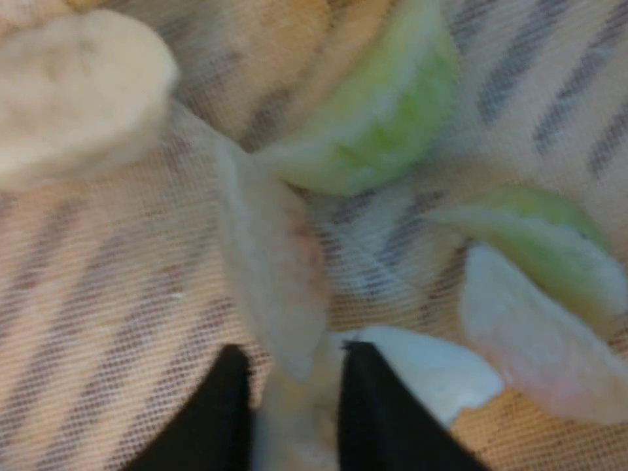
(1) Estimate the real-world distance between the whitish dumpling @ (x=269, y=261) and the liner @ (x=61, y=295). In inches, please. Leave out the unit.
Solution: 2.0
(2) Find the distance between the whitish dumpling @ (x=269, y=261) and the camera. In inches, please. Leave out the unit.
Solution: 4.6
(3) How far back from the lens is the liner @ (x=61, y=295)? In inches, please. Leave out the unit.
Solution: 5.1
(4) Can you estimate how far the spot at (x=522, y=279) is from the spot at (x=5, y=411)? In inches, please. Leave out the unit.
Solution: 4.7
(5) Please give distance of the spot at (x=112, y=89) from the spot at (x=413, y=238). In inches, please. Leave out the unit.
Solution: 2.7
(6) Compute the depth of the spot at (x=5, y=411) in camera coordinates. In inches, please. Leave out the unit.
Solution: 5.3
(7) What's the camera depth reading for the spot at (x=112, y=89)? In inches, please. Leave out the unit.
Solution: 4.4
